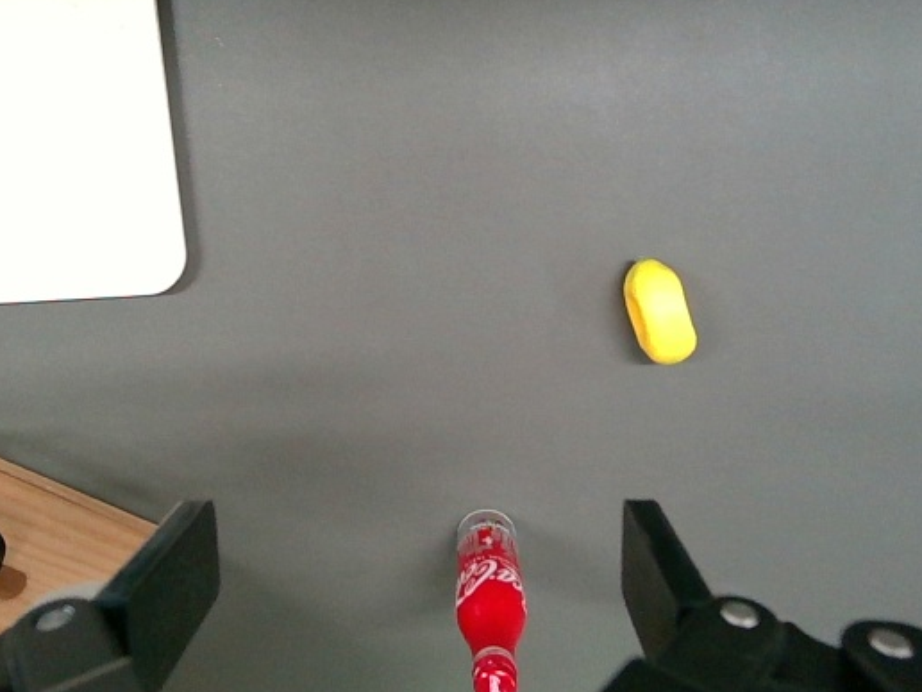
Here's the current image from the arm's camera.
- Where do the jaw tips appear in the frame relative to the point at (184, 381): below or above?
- below
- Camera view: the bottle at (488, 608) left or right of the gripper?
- right
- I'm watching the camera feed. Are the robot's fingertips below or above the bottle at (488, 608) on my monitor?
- above
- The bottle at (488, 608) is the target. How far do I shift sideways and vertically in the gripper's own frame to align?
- 3.2cm right; 22.1cm down
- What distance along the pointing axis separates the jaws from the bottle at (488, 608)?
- about 30.5cm
